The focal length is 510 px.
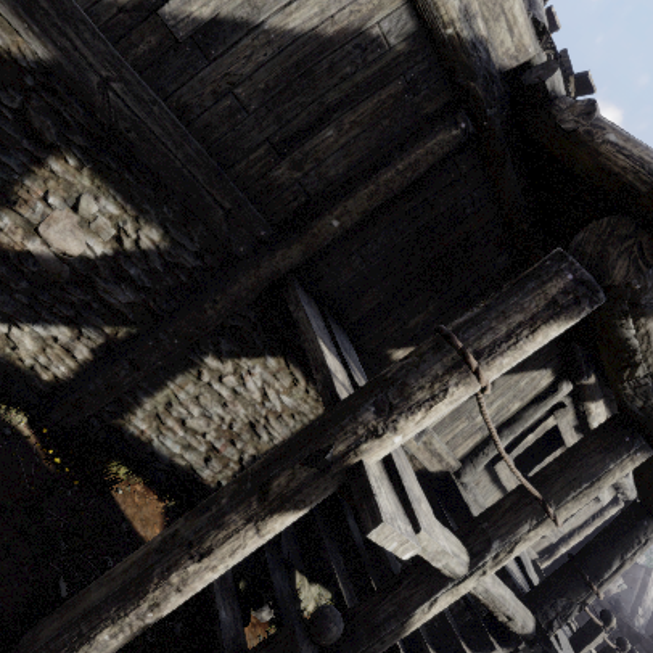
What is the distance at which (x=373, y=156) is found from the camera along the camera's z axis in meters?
4.58

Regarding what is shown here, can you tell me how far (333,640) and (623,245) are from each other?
3829 mm

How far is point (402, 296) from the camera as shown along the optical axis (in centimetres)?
561

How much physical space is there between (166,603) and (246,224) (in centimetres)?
288

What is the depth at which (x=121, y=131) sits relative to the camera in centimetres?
362

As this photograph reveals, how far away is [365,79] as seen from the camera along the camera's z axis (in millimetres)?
4150

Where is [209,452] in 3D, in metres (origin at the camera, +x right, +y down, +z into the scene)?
(-1.32, 1.41, 5.91)

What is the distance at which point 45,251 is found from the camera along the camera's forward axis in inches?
156

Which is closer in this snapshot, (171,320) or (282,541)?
(171,320)

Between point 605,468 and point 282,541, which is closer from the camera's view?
point 605,468

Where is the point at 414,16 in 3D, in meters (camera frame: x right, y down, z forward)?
(0.71, -2.52, 4.01)

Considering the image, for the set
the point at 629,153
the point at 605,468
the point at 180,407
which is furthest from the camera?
the point at 180,407

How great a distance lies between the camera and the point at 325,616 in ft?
14.8

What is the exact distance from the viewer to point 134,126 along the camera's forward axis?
11.9 feet

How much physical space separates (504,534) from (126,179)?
4.33 meters

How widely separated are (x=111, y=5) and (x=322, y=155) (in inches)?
76.0

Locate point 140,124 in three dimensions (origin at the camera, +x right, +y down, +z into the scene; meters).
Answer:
(-1.37, -1.49, 3.65)

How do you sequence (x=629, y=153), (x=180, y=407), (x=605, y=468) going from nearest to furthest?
(x=629, y=153), (x=605, y=468), (x=180, y=407)

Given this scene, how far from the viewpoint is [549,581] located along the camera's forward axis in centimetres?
632

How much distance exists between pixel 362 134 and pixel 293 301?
159 cm

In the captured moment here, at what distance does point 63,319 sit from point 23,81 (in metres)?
1.94

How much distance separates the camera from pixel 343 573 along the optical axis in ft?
19.7

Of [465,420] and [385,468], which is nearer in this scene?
[385,468]
